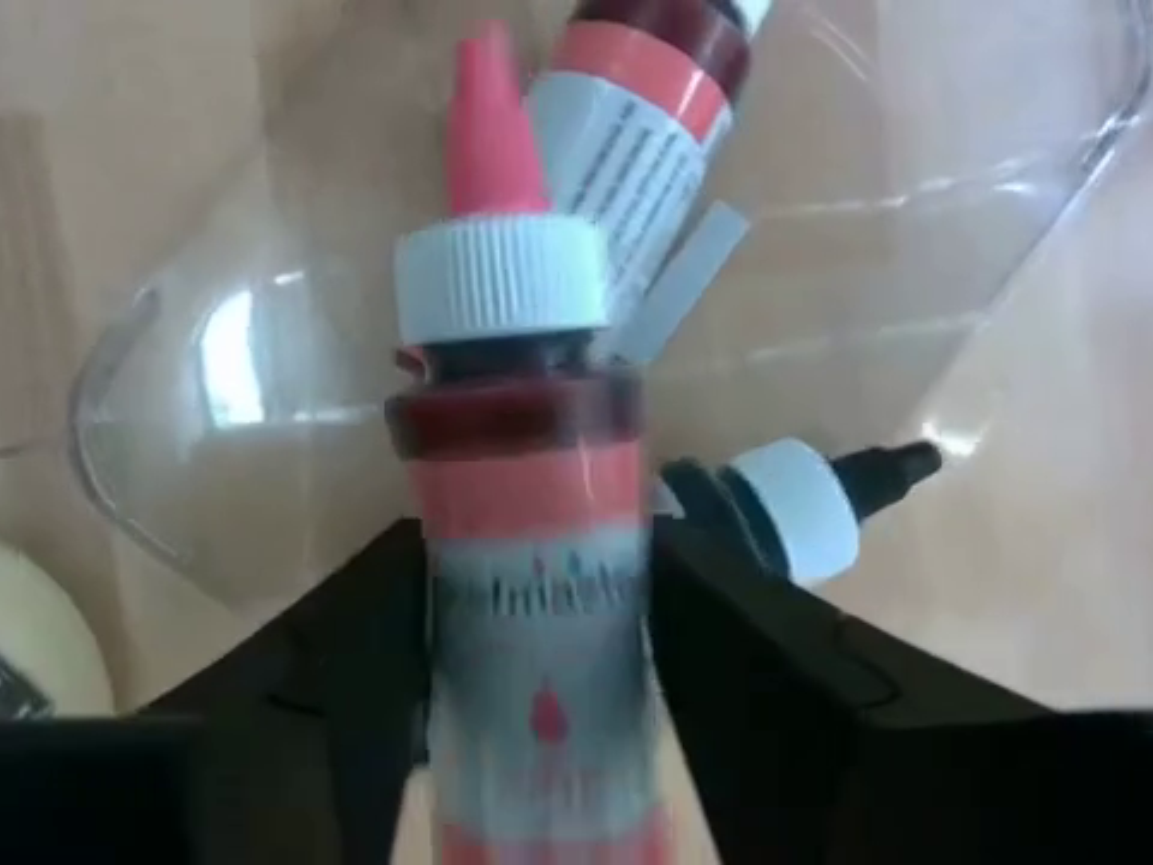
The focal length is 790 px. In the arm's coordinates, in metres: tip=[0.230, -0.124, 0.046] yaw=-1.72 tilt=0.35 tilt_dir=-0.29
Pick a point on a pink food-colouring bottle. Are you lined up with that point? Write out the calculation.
Pink food-colouring bottle: pixel (515, 428)
Where the gripper would land: (553, 559)
Offset right in the picture: about -0.008 m
Offset up in the picture: about 0.018 m
Picture right, in the arm's axes = (cos(yaw), sin(yaw)) = (cos(-1.72), sin(-1.72)) = (-0.149, -0.989)
Picture up, in the arm's axes = (-sin(yaw), cos(yaw)) = (0.989, -0.149)
Move = offset right * picture right + offset up * picture up = -0.008 * (-0.149, -0.989) + 0.018 * (0.989, -0.149) = (0.019, 0.005) m
Target = tip + move = (0.230, -0.124) + (0.019, 0.005) = (0.249, -0.119) m
Distance to move = sqrt(0.019^2 + 0.005^2) = 0.01965 m
Lined up (within 0.02 m)? 0.01965 < 0.02, so yes
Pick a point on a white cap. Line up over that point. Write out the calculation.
White cap: pixel (786, 472)
Where the gripper would land: (553, 559)
Offset right in the picture: about 0.045 m
Offset up in the picture: about 0.010 m
Picture right, in the arm's axes = (cos(yaw), sin(yaw)) = (cos(-1.72), sin(-1.72)) = (-0.149, -0.989)
Picture up, in the arm's axes = (-sin(yaw), cos(yaw)) = (0.989, -0.149)
Move = offset right * picture right + offset up * picture up = 0.045 * (-0.149, -0.989) + 0.010 * (0.989, -0.149) = (0.003, -0.046) m
Target = tip + move = (0.230, -0.124) + (0.003, -0.046) = (0.233, -0.170) m
Distance to move = sqrt(0.003^2 + (-0.046)^2) = 0.046 m
Lined up already (within 0.02 m)? 0.046 >= 0.02, so no
